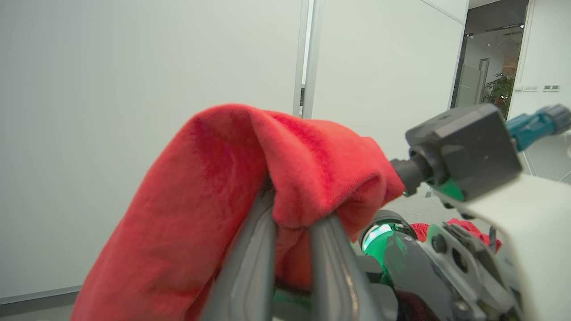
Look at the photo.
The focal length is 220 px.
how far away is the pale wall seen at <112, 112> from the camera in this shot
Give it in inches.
Its depth is about 23.0 inches.

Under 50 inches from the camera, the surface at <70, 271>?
Yes.

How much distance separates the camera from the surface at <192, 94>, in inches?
26.3 inches.

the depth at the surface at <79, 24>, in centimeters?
Depth: 51.2 centimeters.

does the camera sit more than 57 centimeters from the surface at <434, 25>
Yes.

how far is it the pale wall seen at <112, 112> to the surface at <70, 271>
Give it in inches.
Roughly 19.6 inches.

